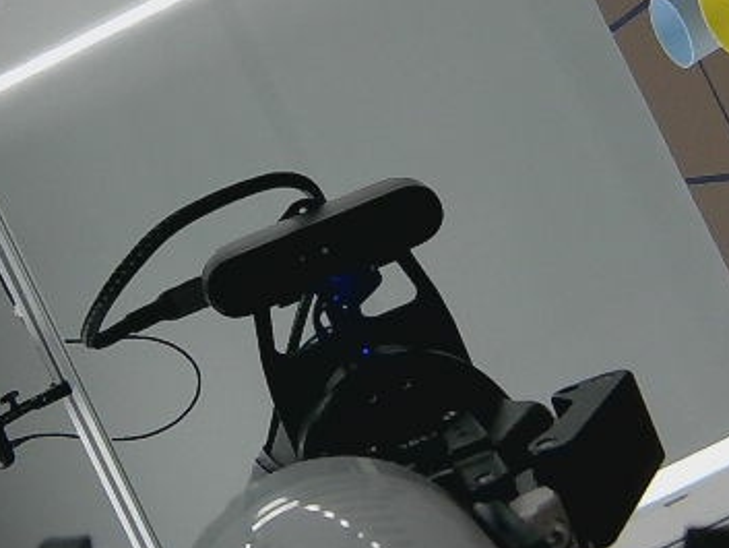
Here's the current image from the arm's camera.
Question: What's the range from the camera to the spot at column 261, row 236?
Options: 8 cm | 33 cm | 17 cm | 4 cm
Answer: 33 cm

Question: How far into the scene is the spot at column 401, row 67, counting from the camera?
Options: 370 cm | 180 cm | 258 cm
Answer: 258 cm

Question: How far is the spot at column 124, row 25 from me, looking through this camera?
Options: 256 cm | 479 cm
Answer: 256 cm

